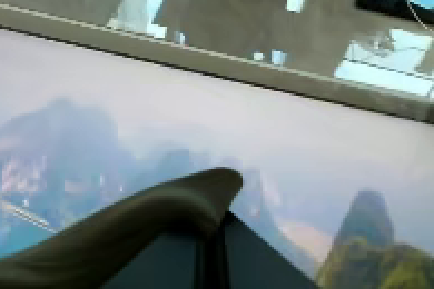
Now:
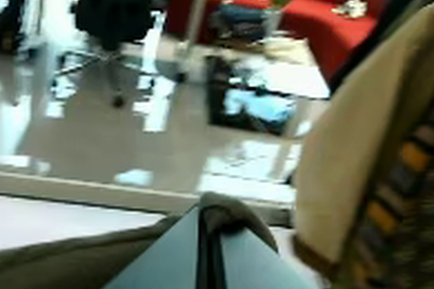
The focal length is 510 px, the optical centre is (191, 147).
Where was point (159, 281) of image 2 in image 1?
on the gripper
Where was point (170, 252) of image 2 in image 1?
on the gripper
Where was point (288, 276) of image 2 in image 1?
on the gripper
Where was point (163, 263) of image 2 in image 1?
on the gripper
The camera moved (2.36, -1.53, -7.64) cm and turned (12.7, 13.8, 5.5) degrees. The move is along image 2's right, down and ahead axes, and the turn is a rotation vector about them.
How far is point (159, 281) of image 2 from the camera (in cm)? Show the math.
Same point in image 1: it moves with the camera, so can't triangulate
Depth by eye ≈ 10.9 cm
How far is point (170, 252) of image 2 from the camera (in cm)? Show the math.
Same point in image 1: it moves with the camera, so can't triangulate
Depth by eye ≈ 12.5 cm
